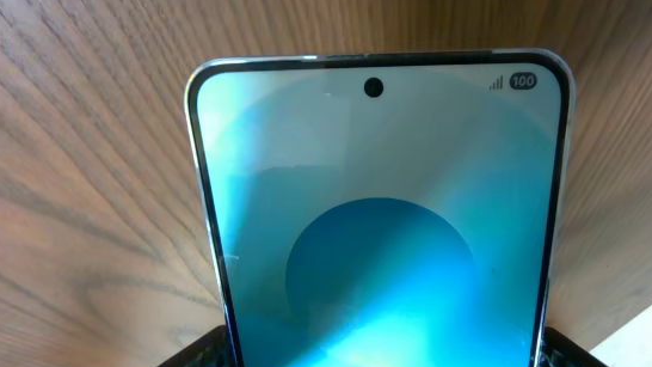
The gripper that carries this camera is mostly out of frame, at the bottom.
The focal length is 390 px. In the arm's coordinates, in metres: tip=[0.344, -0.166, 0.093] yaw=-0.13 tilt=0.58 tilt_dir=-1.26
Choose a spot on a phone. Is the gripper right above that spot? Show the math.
Phone: pixel (381, 158)
Going straight down, the gripper lands at: (376, 350)
Offset right in the picture ≈ 0.007 m
Offset up in the picture ≈ 0.043 m
Picture right, in the arm's axes = (cos(yaw), sin(yaw)) = (cos(-0.13), sin(-0.13)) = (0.992, -0.130)
Picture up, in the arm's axes = (-sin(yaw), cos(yaw)) = (0.130, 0.992)
Move = offset right × picture right + offset up × picture up = 0.007 × (0.992, -0.130) + 0.043 × (0.130, 0.992) = (0.013, 0.042) m
Goal = tip + move = (0.344, -0.166) + (0.013, 0.042) = (0.357, -0.124) m
Distance to move = √(0.013² + 0.042²) = 0.044 m
Lined up (within 0.02 m)? 0.044 ≥ 0.02, so no
